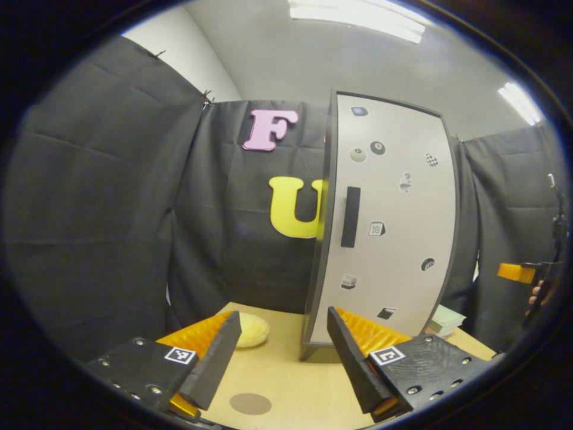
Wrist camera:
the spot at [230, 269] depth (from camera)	91.4 cm
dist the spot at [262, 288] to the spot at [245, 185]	61.9 cm
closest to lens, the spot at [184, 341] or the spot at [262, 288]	the spot at [184, 341]
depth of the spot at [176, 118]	85.3 cm
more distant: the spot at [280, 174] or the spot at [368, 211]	the spot at [280, 174]
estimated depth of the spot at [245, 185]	98.3 cm
